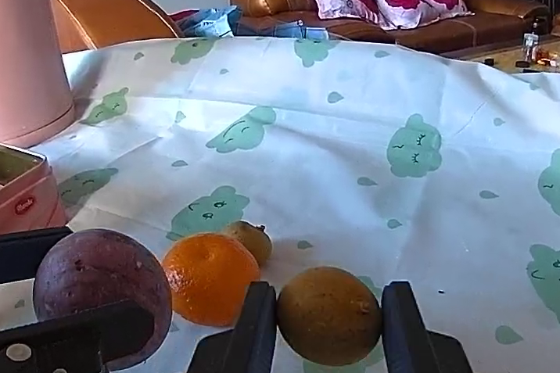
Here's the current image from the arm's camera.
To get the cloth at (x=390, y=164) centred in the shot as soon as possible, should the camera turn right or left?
right
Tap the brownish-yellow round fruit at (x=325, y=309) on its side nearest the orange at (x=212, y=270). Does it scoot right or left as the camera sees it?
right
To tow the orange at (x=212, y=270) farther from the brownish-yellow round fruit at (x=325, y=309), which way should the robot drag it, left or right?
left
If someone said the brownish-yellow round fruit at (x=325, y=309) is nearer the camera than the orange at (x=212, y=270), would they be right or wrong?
right
